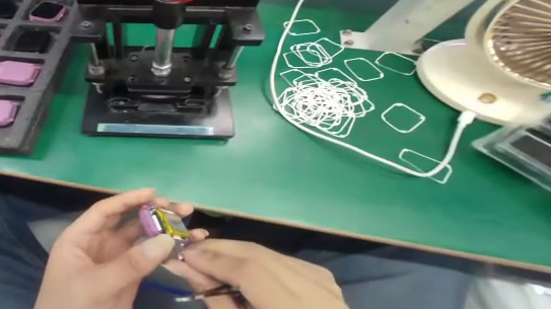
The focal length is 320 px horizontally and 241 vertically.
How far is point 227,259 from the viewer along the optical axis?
0.241 m

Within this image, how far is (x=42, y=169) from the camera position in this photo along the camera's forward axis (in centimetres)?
28.3

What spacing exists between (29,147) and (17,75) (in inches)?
4.30

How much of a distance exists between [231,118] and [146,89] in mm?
104

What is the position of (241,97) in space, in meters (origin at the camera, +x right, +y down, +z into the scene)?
(-0.035, -0.086, 0.391)

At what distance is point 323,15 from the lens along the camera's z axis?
510 millimetres

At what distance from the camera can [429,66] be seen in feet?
1.549

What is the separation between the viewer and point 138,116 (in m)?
0.316

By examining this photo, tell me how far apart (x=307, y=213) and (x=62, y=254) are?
0.222 metres

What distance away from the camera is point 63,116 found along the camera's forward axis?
309 millimetres

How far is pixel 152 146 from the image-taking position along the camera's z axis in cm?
32.9

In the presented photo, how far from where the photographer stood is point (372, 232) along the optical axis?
38.0 cm

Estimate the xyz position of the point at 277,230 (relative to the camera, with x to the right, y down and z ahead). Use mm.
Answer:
(-6, 161, 630)

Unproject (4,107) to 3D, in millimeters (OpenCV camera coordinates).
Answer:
(-261, -52, 251)

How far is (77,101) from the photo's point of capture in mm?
324
